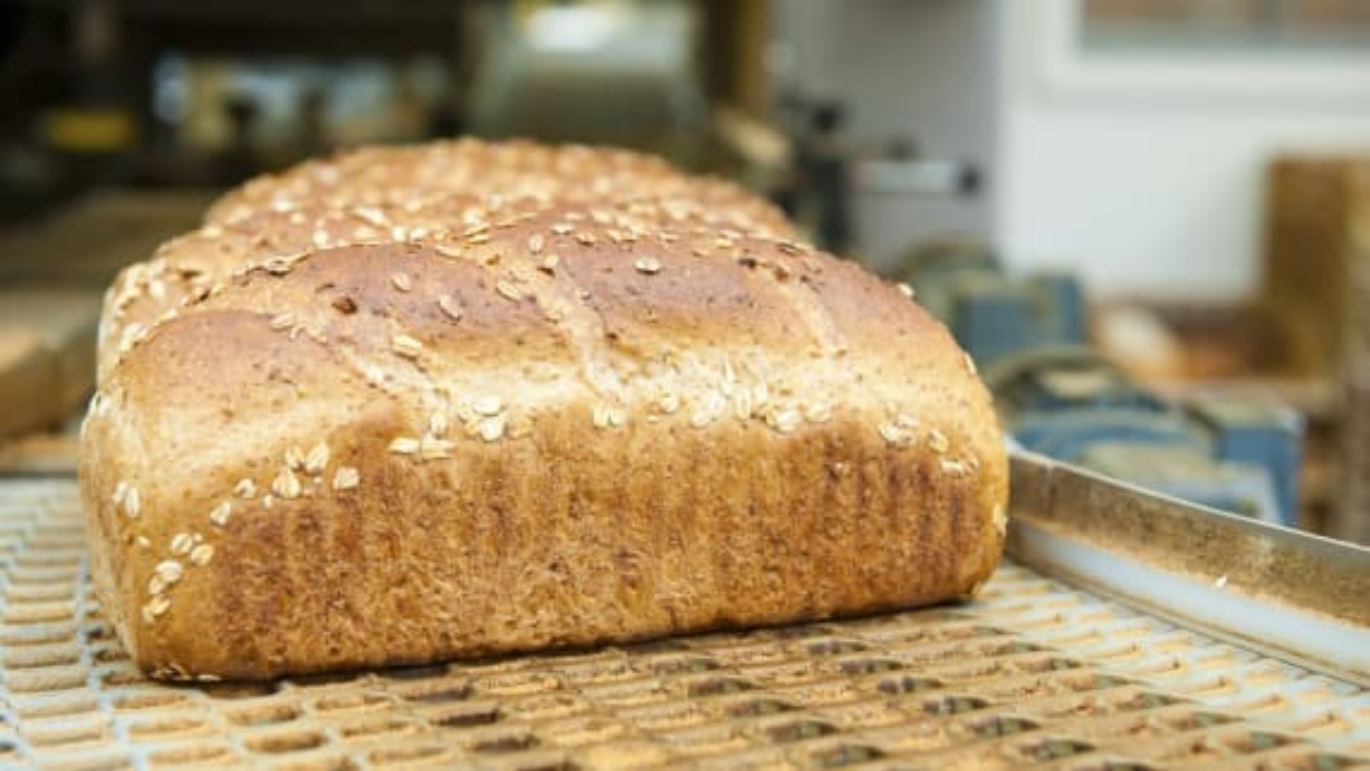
1. Is the loaf of bread at (520, 425)'s width under 20 cm?
Yes
